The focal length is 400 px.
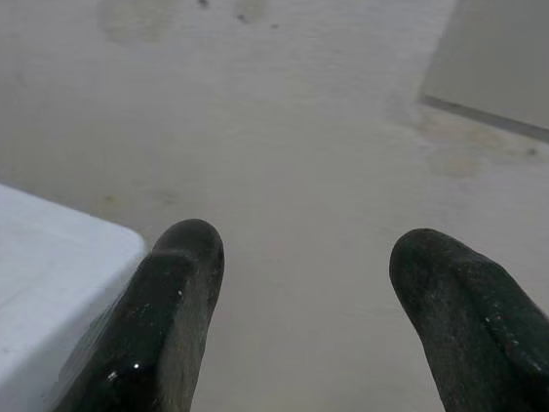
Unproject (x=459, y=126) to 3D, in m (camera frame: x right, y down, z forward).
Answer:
(0.143, -0.061, 0.301)

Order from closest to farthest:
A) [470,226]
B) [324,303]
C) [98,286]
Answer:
1. [98,286]
2. [470,226]
3. [324,303]

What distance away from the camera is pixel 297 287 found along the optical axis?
408mm

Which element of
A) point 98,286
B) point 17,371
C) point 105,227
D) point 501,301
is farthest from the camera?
point 105,227

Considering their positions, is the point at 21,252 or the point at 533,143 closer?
the point at 21,252

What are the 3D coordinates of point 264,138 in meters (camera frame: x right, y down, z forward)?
(-0.009, -0.060, 0.352)

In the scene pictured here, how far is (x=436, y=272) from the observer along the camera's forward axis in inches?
3.23

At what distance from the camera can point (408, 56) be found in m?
0.291

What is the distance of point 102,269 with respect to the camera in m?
0.235

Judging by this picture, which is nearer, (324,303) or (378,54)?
(378,54)

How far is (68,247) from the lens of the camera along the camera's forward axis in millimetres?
247

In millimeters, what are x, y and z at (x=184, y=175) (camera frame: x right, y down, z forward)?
(-88, -30, 391)

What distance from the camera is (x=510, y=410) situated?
0.057 m

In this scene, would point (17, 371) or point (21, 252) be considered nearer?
point (17, 371)

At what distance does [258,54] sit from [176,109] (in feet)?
0.310

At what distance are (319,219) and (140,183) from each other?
188mm

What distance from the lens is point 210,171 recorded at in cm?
38.2

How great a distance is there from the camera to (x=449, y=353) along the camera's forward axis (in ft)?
0.245

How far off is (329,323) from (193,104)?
0.259m

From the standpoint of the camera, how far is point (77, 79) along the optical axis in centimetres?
37.8

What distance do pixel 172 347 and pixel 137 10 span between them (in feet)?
1.145

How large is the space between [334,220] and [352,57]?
0.142m

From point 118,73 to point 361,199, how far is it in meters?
0.251
